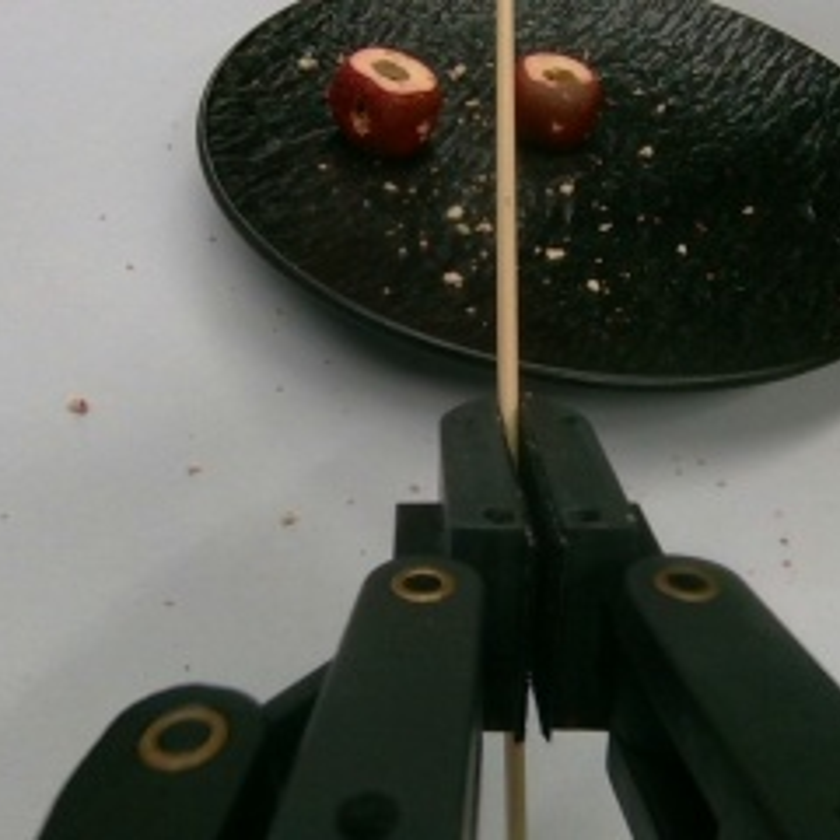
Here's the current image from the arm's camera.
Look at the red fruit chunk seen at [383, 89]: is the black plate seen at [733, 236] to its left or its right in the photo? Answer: Right.
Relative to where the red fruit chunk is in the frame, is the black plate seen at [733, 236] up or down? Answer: Down.
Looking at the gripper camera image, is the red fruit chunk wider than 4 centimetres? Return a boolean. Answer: False
